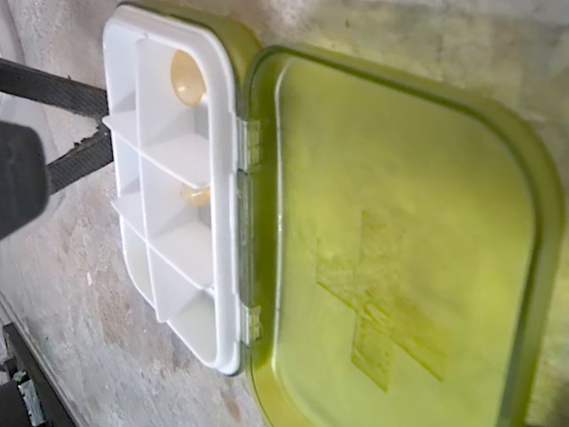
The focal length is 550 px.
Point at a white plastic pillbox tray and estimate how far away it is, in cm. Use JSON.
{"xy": [174, 143], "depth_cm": 16.1}
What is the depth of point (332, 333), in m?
0.13
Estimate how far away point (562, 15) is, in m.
0.08
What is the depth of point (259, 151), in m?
0.14
